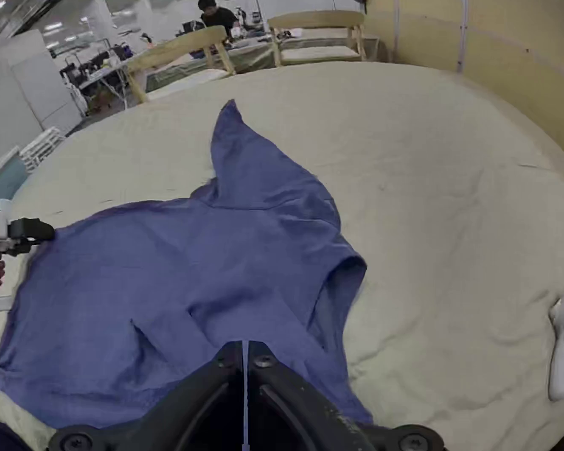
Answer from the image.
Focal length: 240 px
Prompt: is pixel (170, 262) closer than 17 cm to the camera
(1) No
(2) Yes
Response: 1

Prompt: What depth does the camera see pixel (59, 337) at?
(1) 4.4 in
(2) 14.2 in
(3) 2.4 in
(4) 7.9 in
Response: 4

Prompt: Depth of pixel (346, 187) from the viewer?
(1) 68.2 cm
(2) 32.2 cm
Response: 2

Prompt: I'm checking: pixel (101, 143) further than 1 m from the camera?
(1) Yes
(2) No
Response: 2

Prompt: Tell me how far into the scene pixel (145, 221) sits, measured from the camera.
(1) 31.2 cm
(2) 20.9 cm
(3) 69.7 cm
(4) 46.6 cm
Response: 1

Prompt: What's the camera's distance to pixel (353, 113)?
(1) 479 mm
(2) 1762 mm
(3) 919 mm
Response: 1

